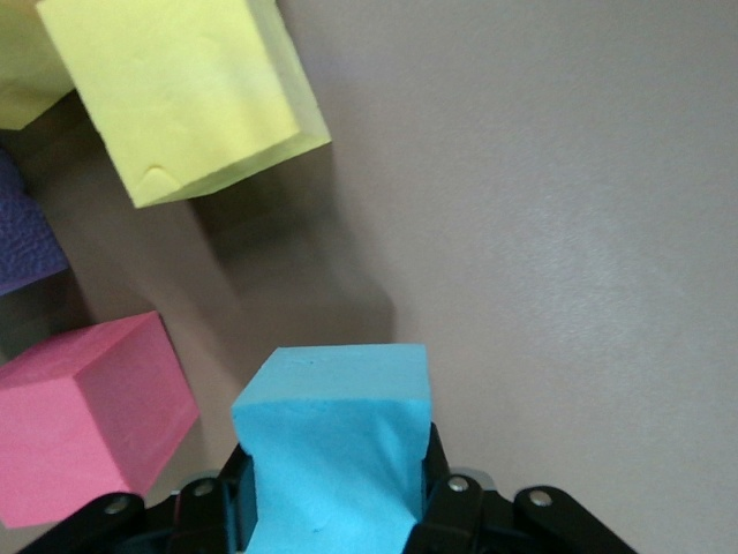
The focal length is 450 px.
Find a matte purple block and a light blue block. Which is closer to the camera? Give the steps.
Matte purple block: pixel (31, 256), depth ≈ 18.5 cm
Light blue block: pixel (331, 420), depth ≈ 12.7 cm
Comparison: 12.7 < 18.5
Closer to the camera: light blue block
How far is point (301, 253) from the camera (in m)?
0.20
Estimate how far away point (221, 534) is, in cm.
8.9
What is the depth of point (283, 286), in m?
0.20
